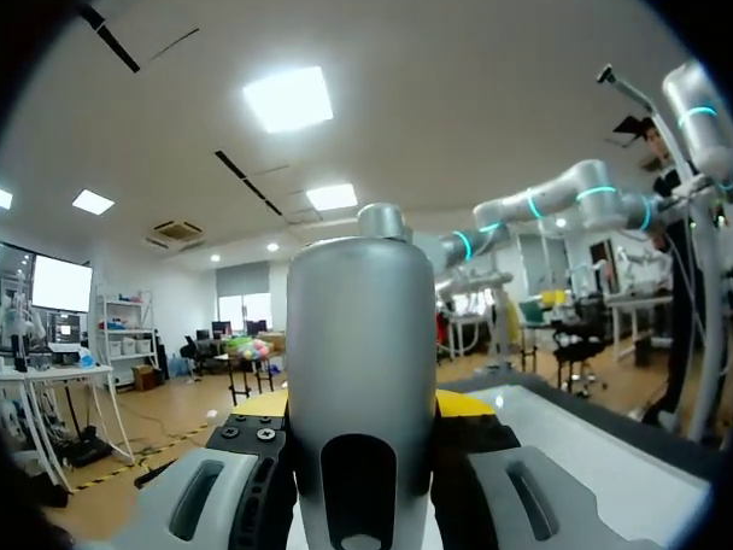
<question>Please tell me the depth of pixel column 271, row 244 as seen from the camera. Reply in plain English.</question>
<answer>Its depth is about 4.53 meters.</answer>
<question>Can you tell me whether pixel column 273, row 369 or pixel column 257, row 92 is closer to the camera? Reply in plain English.</question>
<answer>Pixel column 257, row 92 is the nearer one.</answer>
<question>Given pixel column 181, row 290 and pixel column 274, row 91, return the one closer to the camera. Reply in plain English.</question>
<answer>The nearer one is pixel column 274, row 91.</answer>
